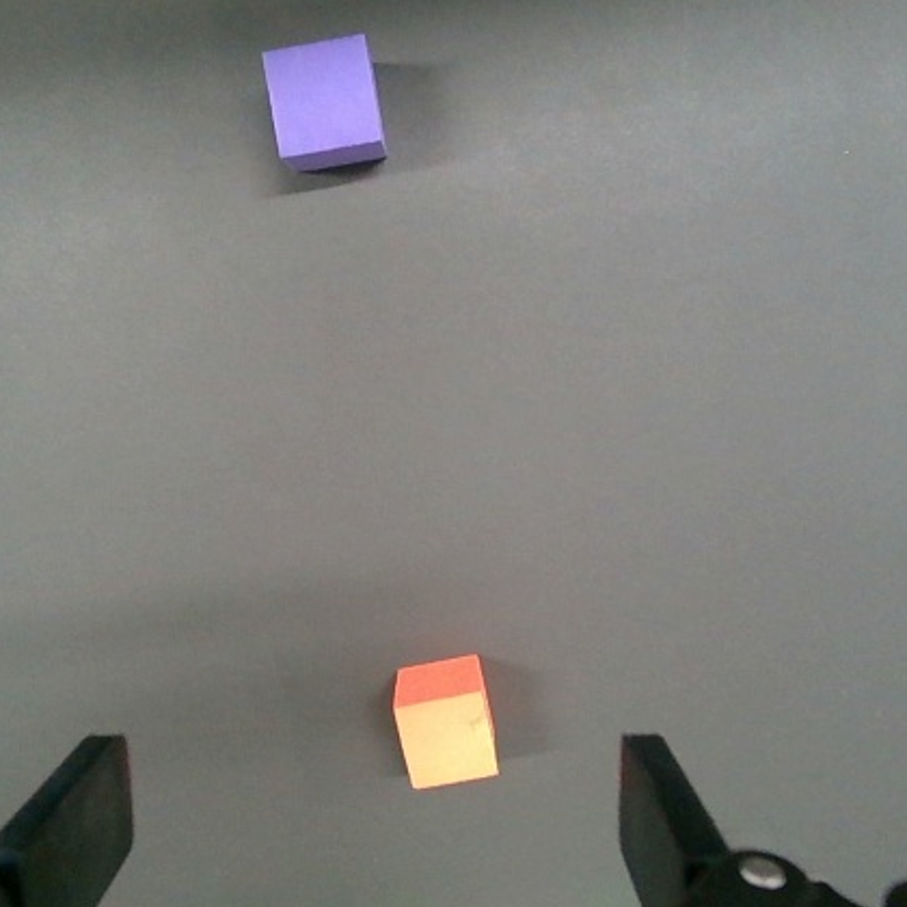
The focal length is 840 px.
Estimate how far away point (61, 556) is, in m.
0.607
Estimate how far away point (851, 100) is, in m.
0.529
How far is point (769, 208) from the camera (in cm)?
54.4
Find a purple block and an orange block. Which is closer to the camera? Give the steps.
Purple block: pixel (325, 100), depth ≈ 48.7 cm
Orange block: pixel (443, 720), depth ≈ 56.3 cm
Depths: 48.7 < 56.3
Answer: purple block
